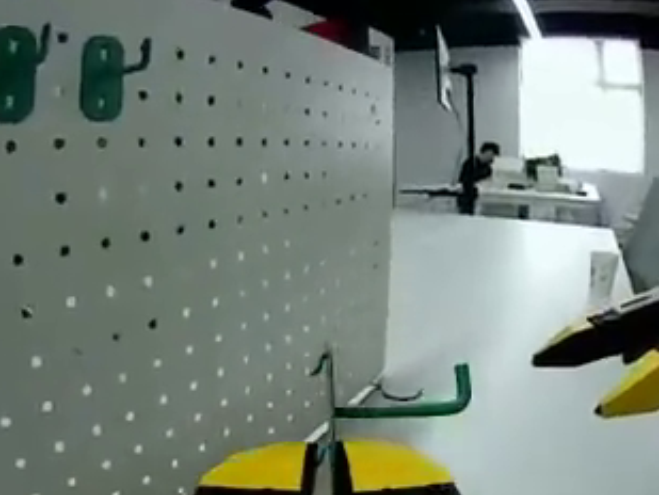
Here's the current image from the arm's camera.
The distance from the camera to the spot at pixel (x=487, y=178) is 160.5 inches.
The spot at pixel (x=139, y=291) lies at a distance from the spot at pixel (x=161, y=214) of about 1.8 inches.
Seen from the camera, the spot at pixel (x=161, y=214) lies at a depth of 9.6 inches.
